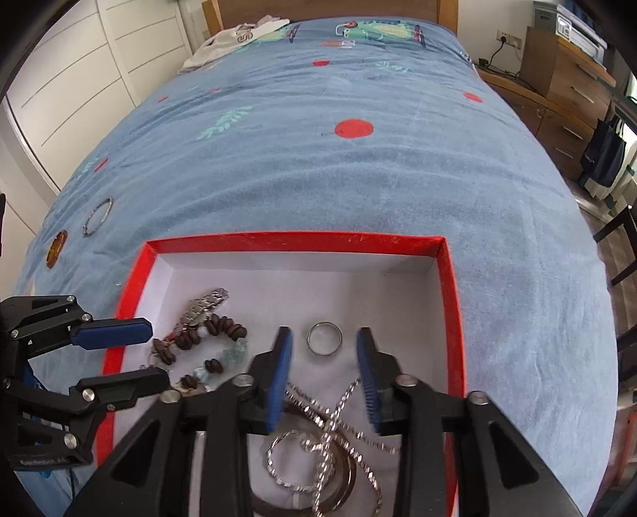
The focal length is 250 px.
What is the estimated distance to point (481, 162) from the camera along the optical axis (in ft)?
0.649

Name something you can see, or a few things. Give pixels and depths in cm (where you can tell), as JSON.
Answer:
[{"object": "red box", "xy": [448, 302], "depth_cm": 10.5}, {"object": "silver ring", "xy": [325, 338]}, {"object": "bed", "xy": [358, 179], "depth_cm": 19.3}]

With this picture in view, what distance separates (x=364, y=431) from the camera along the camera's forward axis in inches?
4.19

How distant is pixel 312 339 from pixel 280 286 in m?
0.041

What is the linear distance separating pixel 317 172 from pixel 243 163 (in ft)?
0.280

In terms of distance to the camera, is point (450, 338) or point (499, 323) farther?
point (499, 323)

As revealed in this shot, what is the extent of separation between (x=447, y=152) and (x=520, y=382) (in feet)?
0.715

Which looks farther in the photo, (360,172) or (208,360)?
(360,172)

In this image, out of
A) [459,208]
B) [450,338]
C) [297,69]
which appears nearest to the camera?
[450,338]

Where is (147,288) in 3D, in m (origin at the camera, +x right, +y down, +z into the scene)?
(-0.135, 0.013, 0.152)

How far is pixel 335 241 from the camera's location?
0.131 meters

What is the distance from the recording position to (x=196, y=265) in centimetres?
16.8

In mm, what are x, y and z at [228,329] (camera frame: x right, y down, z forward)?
(-60, 36, 143)

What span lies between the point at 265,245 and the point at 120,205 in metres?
0.263

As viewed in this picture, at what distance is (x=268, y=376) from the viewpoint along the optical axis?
8.2 cm

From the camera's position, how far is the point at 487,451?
0.042m

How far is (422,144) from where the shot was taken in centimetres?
21.7

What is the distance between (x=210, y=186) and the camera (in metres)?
0.215
